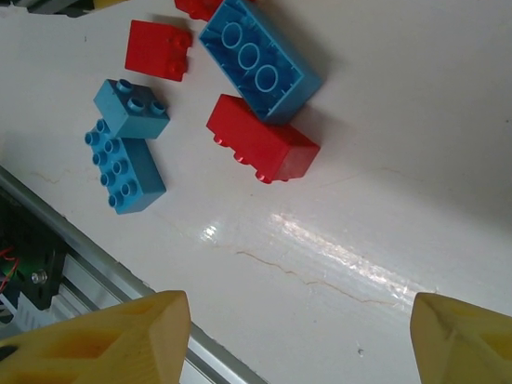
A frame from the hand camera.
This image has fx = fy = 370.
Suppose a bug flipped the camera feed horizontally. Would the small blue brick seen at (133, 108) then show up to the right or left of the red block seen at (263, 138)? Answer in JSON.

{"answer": "right"}

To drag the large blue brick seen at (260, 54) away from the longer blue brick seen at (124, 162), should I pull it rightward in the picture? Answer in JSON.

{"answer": "yes"}

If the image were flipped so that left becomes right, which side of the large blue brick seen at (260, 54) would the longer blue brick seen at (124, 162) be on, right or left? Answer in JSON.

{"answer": "right"}

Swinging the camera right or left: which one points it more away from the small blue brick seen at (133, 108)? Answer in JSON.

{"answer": "right"}

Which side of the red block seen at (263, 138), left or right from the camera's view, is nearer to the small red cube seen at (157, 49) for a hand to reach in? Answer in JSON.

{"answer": "left"}

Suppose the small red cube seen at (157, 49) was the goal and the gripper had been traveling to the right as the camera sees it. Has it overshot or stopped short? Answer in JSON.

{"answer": "overshot"}

